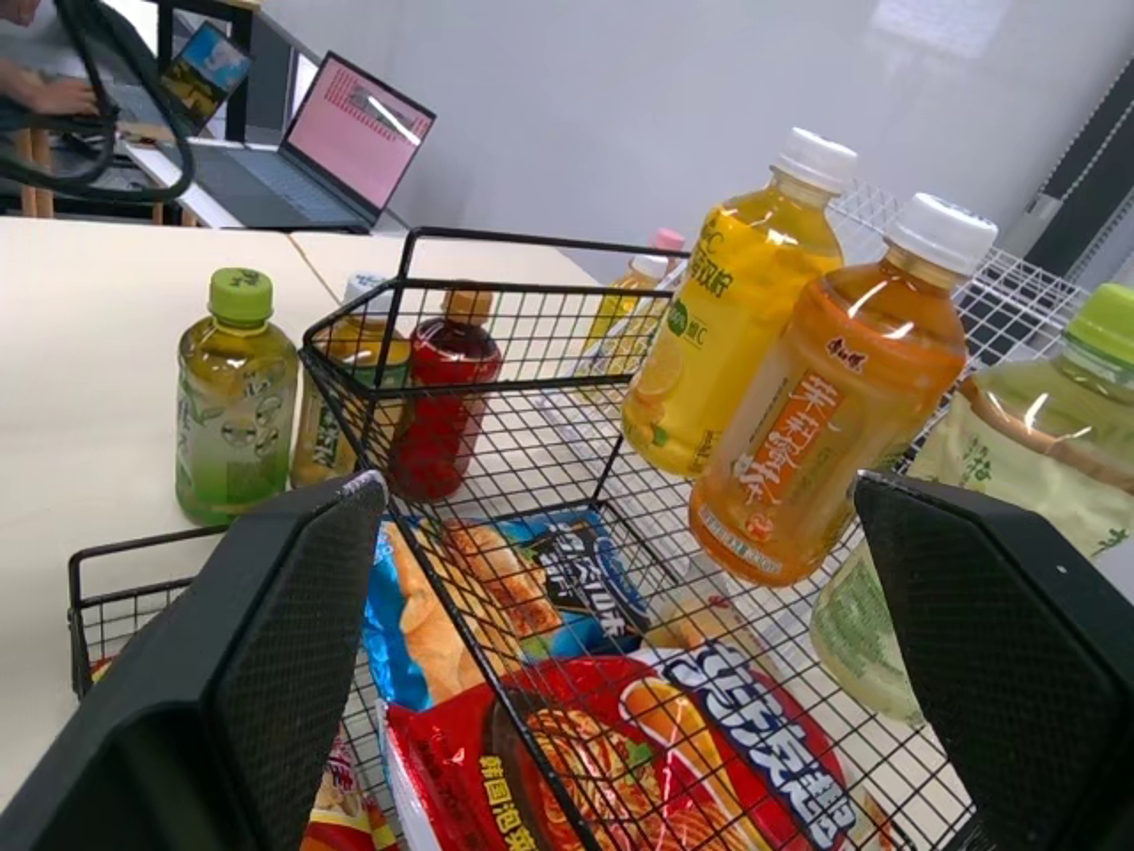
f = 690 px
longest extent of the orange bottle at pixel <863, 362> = 14.9 cm
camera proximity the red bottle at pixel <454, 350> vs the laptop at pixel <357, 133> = The red bottle
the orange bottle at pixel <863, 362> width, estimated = 5.5 cm
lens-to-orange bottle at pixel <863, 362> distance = 21.9 cm
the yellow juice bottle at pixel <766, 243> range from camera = 26.2 cm
